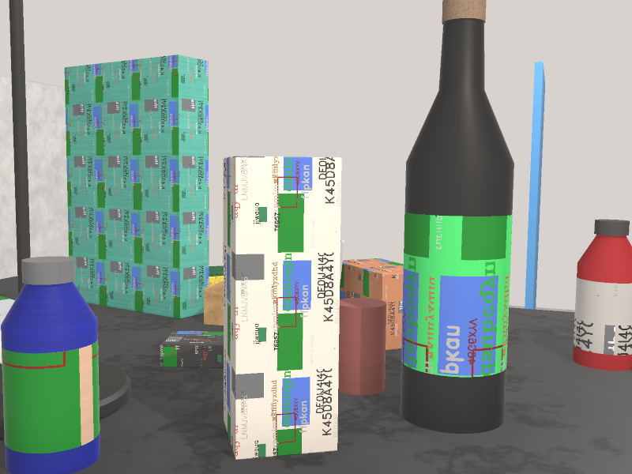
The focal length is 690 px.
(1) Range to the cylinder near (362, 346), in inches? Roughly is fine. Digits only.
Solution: 22
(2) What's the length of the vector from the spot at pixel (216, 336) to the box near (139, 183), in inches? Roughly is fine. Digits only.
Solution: 11
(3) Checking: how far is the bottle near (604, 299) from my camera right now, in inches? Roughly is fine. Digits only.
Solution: 25
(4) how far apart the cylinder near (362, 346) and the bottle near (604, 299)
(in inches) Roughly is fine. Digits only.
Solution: 9
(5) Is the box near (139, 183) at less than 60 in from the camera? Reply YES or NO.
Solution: YES
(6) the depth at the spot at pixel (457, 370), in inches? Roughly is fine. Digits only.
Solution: 18
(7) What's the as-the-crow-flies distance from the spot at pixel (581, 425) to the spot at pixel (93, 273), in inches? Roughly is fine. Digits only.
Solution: 25
